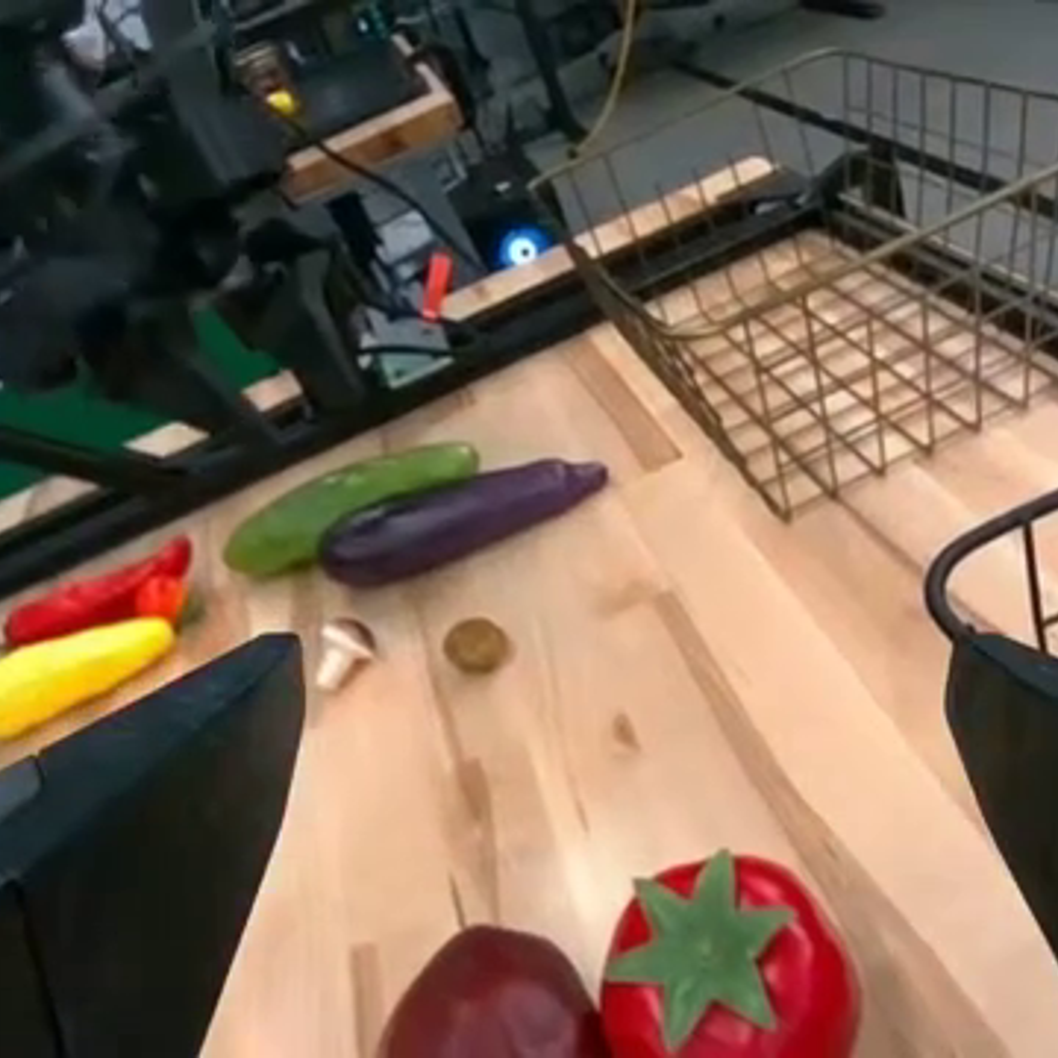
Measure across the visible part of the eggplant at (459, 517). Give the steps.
True size ≈ 16.4 cm
Edges: (321, 564), (605, 469)
Size in pixels = √((605 − 321)² + (564 − 469)²) = 299 px
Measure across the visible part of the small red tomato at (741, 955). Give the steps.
True size ≈ 6.1 cm
Edges: (609, 955), (844, 955)
Size in pixels = 844 − 609 = 235 px
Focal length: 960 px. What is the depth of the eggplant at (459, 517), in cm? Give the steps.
Depth = focal length × true size / size in pixels = 960 × 16.4 / 299 = 52.7 cm
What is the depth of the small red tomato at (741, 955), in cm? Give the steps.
Depth = focal length × true size / size in pixels = 960 × 6.1 / 235 = 24.9 cm
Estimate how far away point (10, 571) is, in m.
0.689
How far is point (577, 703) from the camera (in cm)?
41.4
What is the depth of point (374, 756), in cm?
43.1
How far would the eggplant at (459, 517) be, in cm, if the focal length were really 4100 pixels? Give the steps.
Depth = focal length × true size / size in pixels = 4100 × 16.4 / 299 = 224.9 cm
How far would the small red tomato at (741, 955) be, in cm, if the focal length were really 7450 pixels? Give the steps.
Depth = focal length × true size / size in pixels = 7450 × 6.1 / 235 = 193.4 cm
